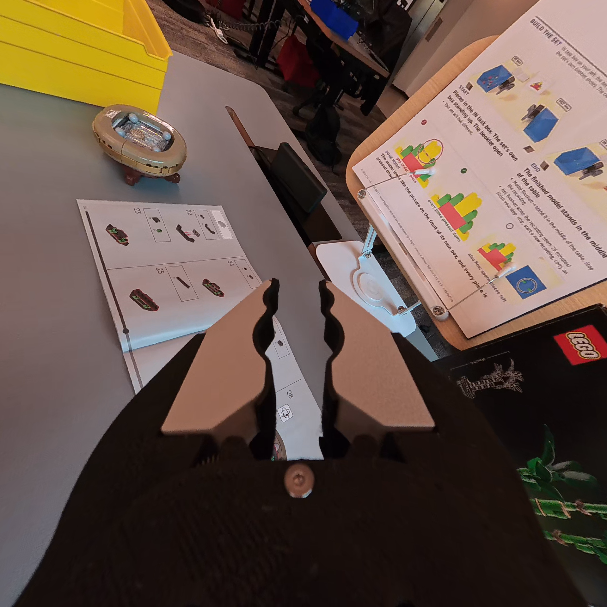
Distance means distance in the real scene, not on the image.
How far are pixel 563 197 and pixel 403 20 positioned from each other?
9.894ft

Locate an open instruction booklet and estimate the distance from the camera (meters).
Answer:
(164, 262), 0.310 meters

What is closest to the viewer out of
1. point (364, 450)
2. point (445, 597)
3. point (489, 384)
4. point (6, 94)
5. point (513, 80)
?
point (445, 597)

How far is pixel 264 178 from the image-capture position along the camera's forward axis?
19.76 inches

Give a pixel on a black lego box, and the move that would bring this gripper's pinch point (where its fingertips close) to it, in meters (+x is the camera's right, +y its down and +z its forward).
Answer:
(542, 443), offset (0.199, 0.129, 0.057)

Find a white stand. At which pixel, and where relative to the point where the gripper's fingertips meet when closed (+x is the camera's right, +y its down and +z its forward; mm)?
(370, 288), offset (130, -16, 337)

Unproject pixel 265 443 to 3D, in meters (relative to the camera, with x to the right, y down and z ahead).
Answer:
(-0.040, 0.147, 0.268)

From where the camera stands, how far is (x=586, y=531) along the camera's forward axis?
0.19 m

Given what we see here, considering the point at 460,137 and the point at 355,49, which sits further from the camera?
the point at 355,49

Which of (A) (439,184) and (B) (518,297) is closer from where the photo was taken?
(B) (518,297)

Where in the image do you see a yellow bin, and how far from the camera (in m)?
[82, 56], 0.315 m

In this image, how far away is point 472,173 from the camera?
307 mm

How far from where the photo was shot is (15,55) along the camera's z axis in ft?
0.96

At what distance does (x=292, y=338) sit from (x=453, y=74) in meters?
0.39

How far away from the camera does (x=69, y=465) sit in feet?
0.64

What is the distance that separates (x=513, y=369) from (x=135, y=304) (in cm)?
37.2

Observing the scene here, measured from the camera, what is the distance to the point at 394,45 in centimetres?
218.4

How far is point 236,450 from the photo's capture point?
0.191 ft

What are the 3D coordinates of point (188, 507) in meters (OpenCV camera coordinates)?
(-0.021, 0.037, 0.047)

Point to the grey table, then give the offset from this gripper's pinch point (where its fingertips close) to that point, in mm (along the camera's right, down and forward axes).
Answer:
[49, 328], offset (-223, 35, 72)

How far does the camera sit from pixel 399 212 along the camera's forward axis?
1.137 ft

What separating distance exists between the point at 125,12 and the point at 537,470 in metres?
0.81
